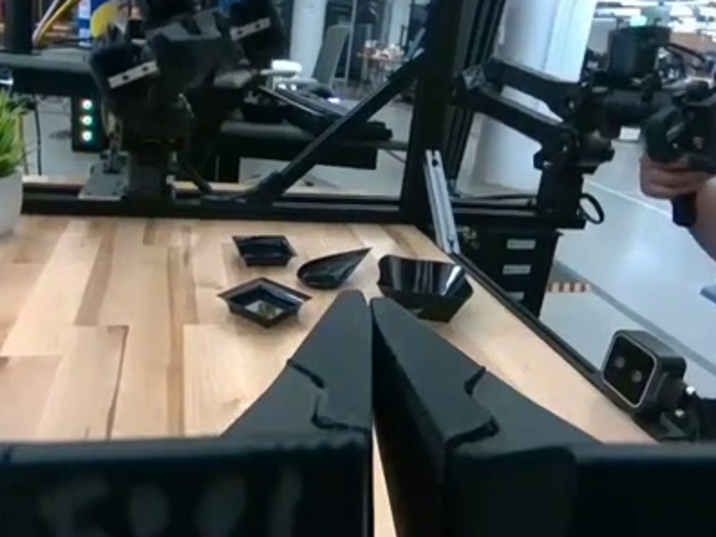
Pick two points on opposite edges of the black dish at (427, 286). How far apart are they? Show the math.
Real span ≈ 9.0 cm
Edges: (378, 283), (471, 295)
Span in pixels = √((471 - 378)² + (295 - 283)²) = 94 px
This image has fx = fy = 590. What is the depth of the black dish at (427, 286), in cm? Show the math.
Distance = focal length · real span / span in pixels = 590 · 9.0 / 94 = 56.5 cm
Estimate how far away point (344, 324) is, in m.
0.09
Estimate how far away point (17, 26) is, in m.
1.10
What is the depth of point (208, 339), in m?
0.48
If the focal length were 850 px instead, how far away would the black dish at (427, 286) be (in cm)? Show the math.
Distance = focal length · real span / span in pixels = 850 · 9.0 / 94 = 81.4 cm
